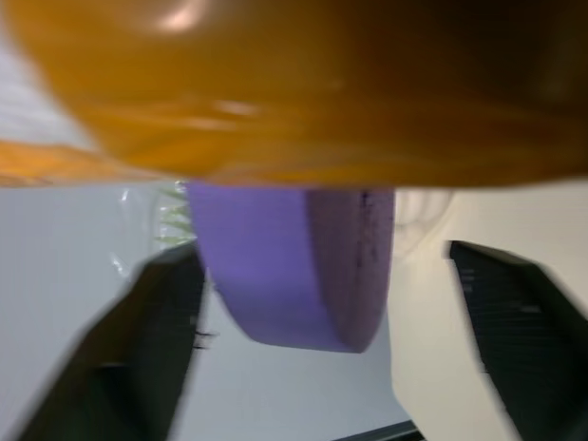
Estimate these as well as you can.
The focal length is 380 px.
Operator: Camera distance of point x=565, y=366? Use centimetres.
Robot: Point x=565, y=366 sits about 6.3 cm away.
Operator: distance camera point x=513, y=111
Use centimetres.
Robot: I'd say 4.7 cm.
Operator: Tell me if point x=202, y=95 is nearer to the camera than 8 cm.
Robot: Yep.
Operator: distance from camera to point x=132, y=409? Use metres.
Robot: 0.061 m from the camera.
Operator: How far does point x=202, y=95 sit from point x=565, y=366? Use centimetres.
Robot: About 7.5 cm apart.
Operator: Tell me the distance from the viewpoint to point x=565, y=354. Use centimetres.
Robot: Roughly 6.3 cm.
